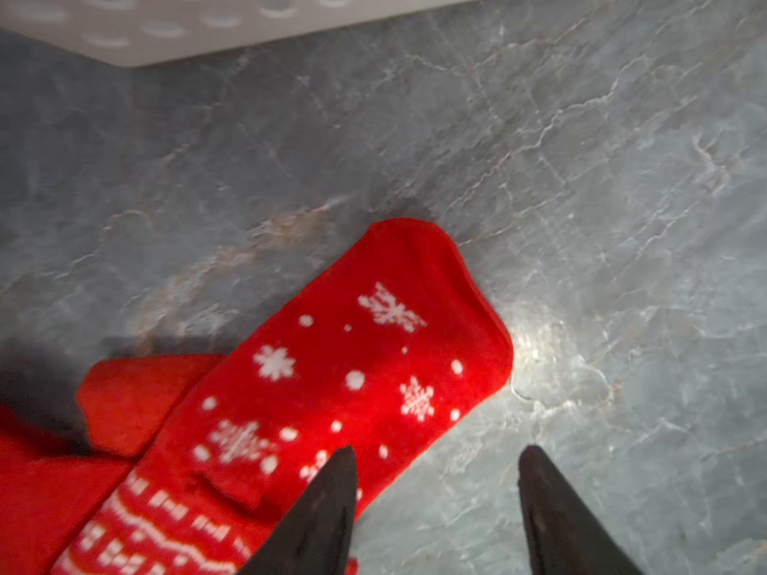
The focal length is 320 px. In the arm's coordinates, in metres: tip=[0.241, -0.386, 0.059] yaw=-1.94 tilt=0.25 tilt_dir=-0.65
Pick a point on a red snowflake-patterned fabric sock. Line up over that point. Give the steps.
Red snowflake-patterned fabric sock: at (380, 356)
Going straight down, the gripper lands at: (426, 411)
Offset right in the picture ≈ -0.017 m
Offset up in the picture ≈ 0.021 m
Picture right, in the arm's axes = (cos(yaw), sin(yaw)) = (cos(-1.94), sin(-1.94)) = (-0.361, -0.933)
Picture up, in the arm's axes = (-sin(yaw), cos(yaw)) = (0.933, -0.361)
Move = offset right × picture right + offset up × picture up = -0.017 × (-0.361, -0.933) + 0.021 × (0.933, -0.361) = (0.026, 0.008) m
New position = tip + move = (0.241, -0.386) + (0.026, 0.008) = (0.267, -0.378) m
Length of the move = √(0.026² + 0.008²) = 0.027 m
Lined up already (within 0.02 m)? 0.027 ≥ 0.02, so no
